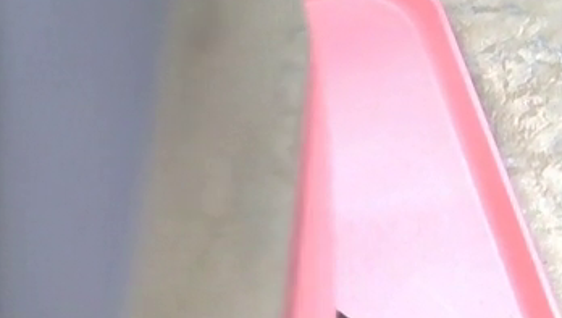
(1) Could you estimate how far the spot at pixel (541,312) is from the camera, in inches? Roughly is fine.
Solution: around 9 inches
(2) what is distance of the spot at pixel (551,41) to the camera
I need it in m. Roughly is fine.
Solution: around 0.29 metres
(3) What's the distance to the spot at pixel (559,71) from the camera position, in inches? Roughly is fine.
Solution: around 11 inches
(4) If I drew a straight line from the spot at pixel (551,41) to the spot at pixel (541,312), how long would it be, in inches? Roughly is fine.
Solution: around 4 inches
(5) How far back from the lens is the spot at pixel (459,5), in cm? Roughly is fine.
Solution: around 30 centimetres
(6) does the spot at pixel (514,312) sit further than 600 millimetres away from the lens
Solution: no
